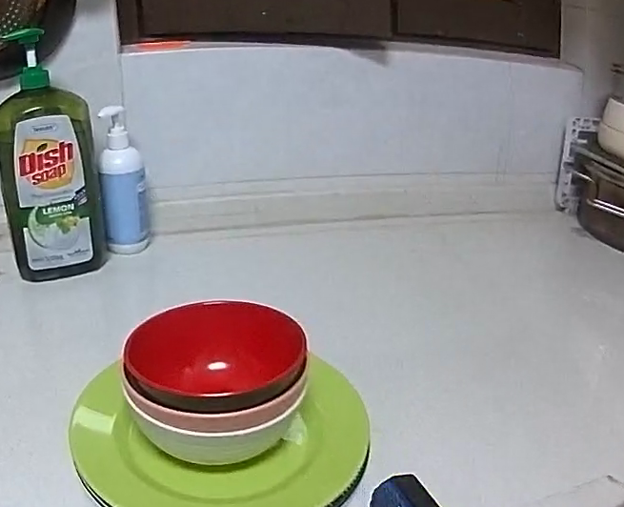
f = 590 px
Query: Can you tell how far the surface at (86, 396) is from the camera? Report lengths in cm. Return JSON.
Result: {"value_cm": 41.6}
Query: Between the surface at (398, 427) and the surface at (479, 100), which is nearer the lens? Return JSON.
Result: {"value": "surface at (398, 427)"}
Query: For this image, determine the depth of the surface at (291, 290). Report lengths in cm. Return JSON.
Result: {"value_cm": 65.7}
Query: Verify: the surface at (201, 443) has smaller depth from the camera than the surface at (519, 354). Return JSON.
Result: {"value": true}
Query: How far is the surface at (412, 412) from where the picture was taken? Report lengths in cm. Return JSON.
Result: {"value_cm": 47.7}
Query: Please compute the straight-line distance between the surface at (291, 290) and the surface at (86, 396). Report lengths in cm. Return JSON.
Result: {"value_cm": 29.2}
